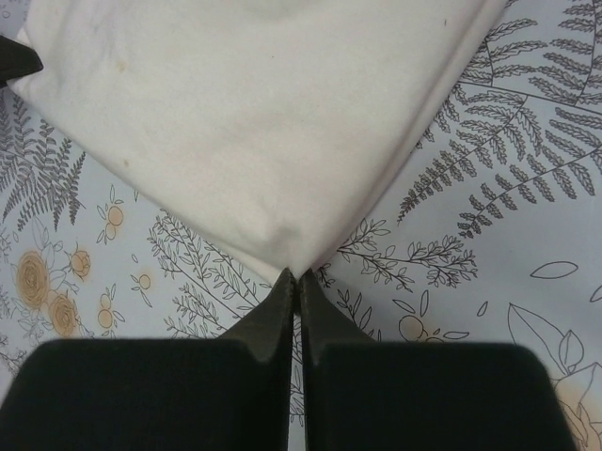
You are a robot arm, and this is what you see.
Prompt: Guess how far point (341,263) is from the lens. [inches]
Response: 5.8

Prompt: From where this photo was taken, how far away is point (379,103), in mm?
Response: 129

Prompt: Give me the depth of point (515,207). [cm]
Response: 11.8

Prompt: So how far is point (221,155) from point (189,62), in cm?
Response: 4.7

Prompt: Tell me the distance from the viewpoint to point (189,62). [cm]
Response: 16.6

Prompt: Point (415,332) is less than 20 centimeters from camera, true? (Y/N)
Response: Y

